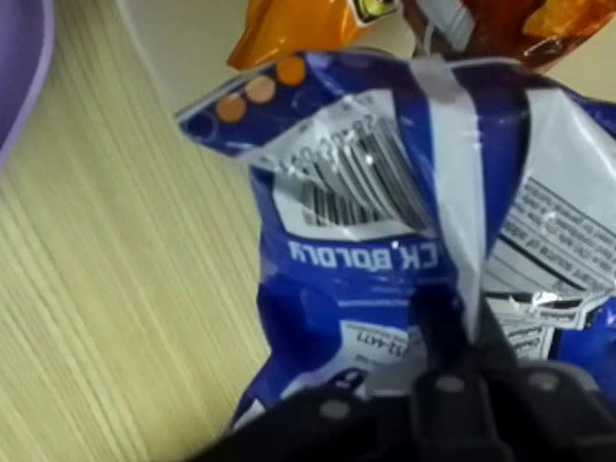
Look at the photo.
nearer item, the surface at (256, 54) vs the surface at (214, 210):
the surface at (256, 54)
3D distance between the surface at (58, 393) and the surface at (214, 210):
5 inches
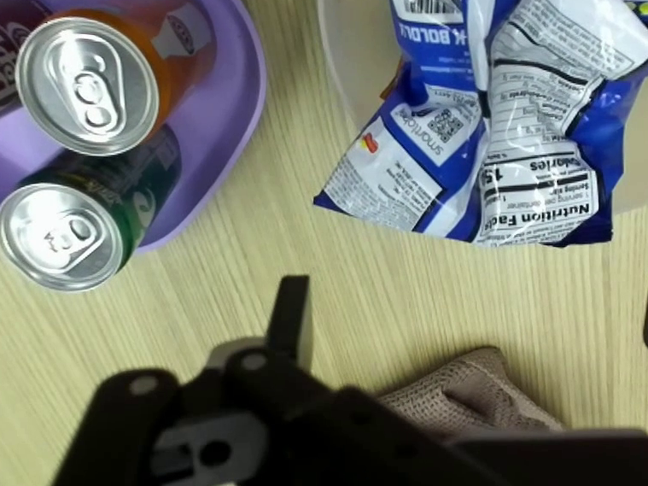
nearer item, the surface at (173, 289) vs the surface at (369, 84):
the surface at (369, 84)
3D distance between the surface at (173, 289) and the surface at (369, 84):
8 inches
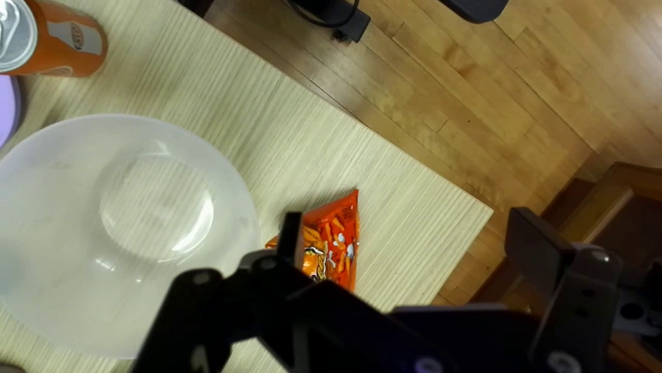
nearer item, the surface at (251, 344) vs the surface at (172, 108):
the surface at (172, 108)
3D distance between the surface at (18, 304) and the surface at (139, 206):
5 inches
